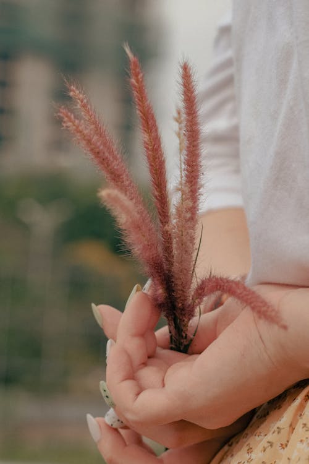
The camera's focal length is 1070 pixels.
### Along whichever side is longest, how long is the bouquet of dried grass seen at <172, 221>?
Around 7.9 inches long.

